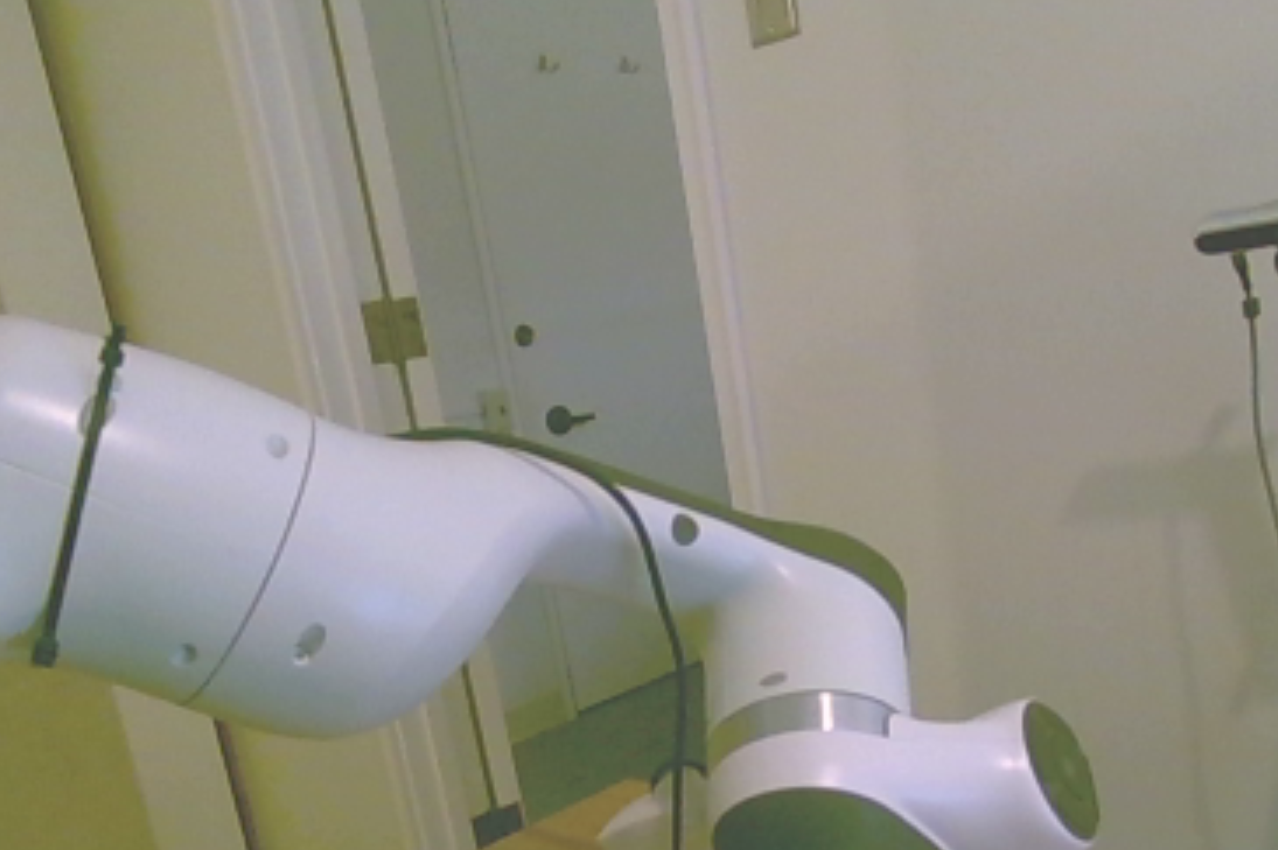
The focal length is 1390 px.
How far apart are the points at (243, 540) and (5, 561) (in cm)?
6.3
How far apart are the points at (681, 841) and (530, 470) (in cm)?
24.8
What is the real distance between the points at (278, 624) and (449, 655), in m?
0.062
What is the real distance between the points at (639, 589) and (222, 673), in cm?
21.0
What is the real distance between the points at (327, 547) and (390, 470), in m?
0.042
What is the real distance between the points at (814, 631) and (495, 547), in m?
0.165
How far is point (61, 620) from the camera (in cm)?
41.1
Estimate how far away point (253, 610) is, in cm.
43.8
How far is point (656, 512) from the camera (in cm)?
59.0
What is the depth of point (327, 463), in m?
0.449
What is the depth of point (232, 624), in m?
0.428
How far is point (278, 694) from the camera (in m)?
0.451
